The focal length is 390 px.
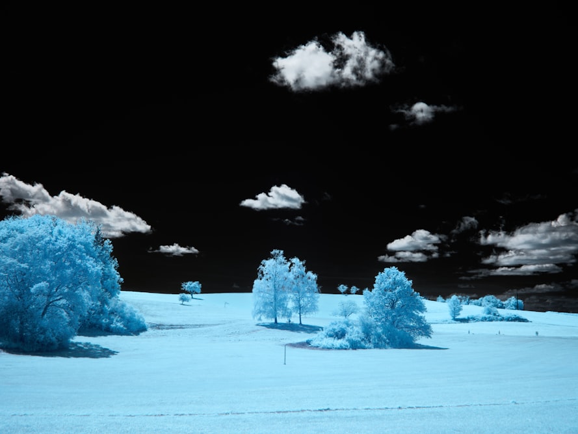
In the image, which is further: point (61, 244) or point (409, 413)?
point (61, 244)

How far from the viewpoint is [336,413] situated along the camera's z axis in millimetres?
10966

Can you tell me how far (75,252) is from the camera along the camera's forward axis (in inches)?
1260

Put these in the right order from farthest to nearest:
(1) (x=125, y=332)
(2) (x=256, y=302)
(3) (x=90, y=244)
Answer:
(2) (x=256, y=302) > (1) (x=125, y=332) > (3) (x=90, y=244)

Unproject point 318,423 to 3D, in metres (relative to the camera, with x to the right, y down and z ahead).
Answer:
(0.75, 5.26, 9.90)

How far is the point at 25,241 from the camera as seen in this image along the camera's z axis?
1211 inches

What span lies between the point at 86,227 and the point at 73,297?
12933 millimetres

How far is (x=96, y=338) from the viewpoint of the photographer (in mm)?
39879

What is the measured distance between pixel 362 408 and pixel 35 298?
29.3m

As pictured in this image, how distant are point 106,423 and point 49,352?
915 inches

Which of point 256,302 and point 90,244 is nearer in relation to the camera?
point 90,244

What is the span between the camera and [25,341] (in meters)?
29.0

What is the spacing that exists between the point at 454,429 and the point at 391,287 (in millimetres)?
32852

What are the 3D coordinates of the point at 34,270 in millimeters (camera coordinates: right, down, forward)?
(-19653, 4124, 30335)

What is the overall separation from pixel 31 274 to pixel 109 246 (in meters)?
24.3

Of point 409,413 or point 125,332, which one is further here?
point 125,332

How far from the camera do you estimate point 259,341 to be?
140 feet

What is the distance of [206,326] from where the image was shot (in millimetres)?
54681

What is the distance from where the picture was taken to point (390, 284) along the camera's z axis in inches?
1628

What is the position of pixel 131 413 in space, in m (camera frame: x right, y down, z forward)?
(-4.37, 5.46, 10.89)

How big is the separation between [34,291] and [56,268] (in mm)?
2485

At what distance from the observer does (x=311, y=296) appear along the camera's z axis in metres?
63.8

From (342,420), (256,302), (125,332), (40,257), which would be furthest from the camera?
(256,302)
